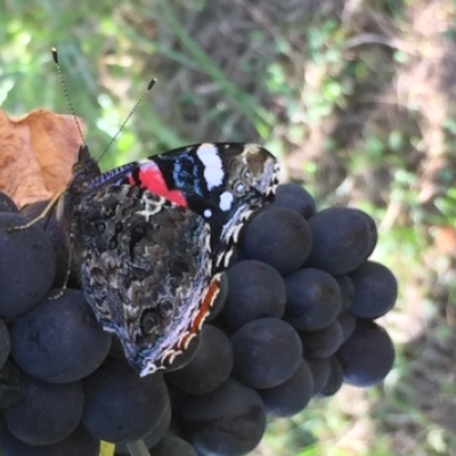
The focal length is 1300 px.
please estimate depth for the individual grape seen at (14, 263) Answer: 177 mm
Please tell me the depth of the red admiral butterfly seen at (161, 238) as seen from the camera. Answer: 199 mm
